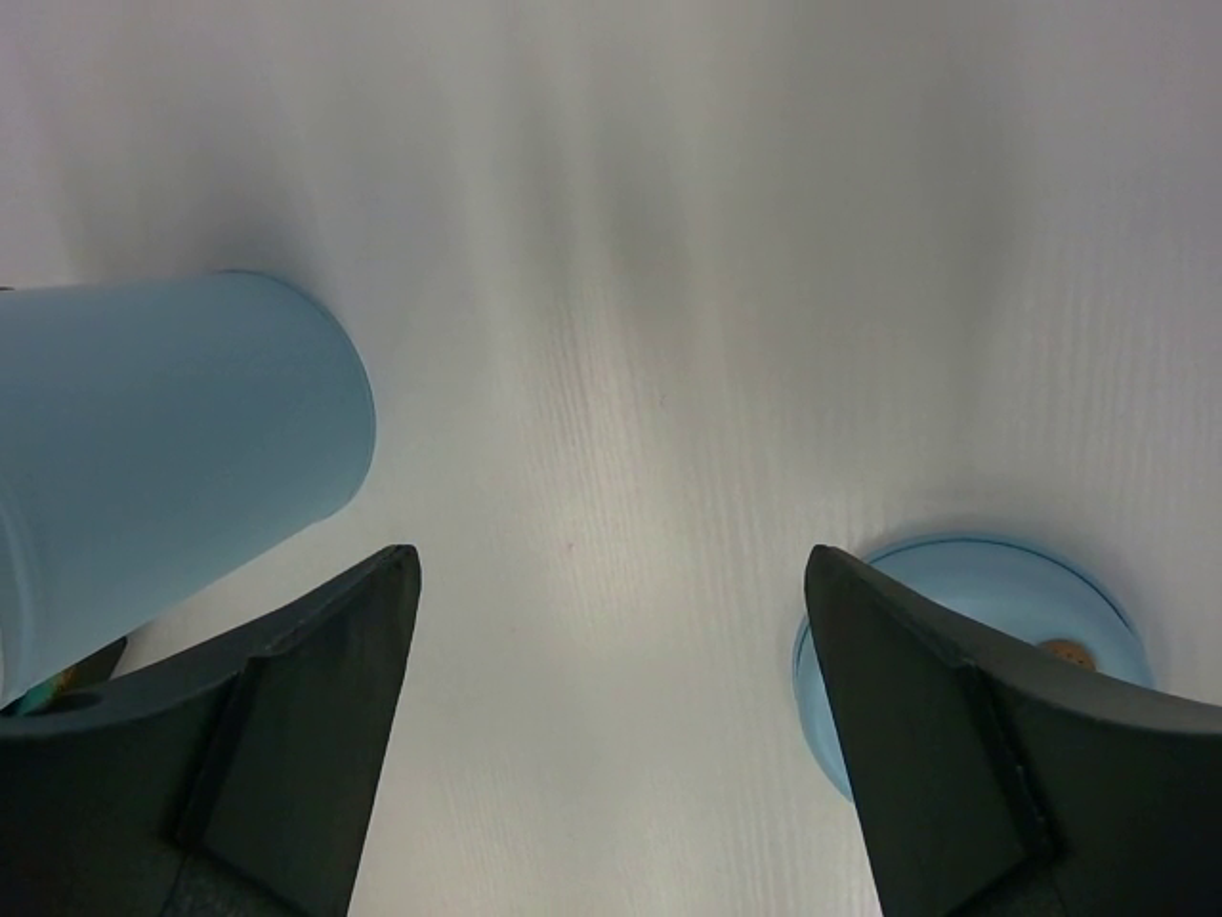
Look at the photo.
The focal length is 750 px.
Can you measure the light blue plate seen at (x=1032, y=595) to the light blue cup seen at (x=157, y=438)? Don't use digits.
Two hundred fifty millimetres
